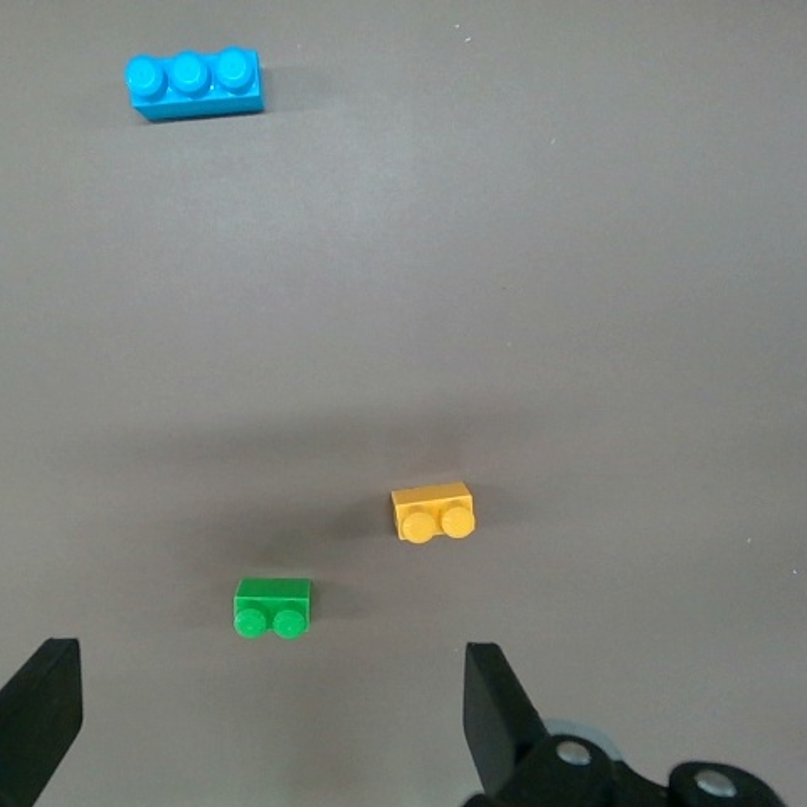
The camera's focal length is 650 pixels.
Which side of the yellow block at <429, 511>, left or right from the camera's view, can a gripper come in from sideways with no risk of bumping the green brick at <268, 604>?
Right
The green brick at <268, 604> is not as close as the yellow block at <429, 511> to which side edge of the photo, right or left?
Right
